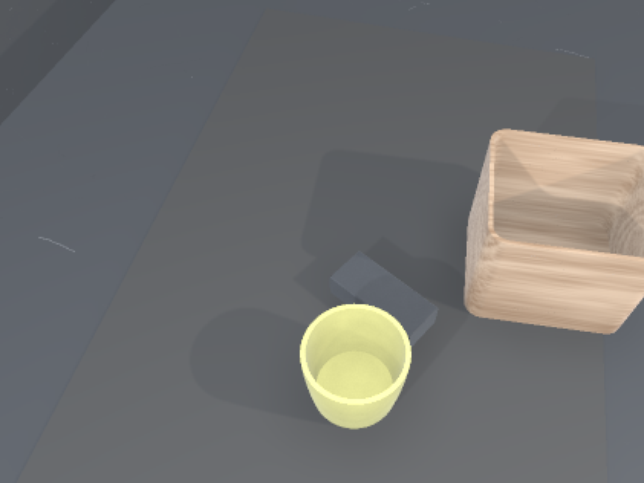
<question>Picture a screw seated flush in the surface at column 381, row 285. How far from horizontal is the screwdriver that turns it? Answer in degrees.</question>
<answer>90</answer>
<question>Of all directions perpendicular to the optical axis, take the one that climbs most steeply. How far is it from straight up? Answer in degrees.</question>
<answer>53</answer>
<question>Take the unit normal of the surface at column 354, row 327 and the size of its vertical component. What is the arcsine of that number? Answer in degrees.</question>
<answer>5</answer>
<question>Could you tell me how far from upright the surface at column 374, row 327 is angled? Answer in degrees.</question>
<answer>4</answer>
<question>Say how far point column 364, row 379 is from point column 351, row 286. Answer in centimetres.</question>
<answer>6</answer>
